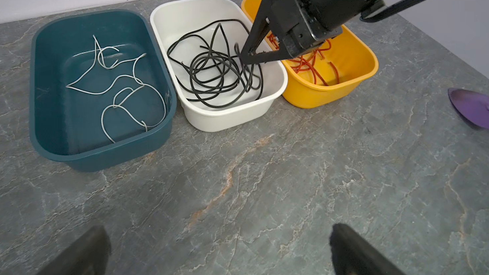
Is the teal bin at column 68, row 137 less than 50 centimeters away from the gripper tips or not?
yes
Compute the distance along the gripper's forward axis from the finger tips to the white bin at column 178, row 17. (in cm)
around 39.3 centimeters
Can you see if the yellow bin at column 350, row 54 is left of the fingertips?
no
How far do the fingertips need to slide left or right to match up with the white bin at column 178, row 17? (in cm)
6.3 centimeters left
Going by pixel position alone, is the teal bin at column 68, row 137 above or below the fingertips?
above
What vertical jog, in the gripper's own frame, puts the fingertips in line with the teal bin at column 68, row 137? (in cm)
7.9 centimeters down
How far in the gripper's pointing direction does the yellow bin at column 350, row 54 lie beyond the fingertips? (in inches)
around 13.4 inches
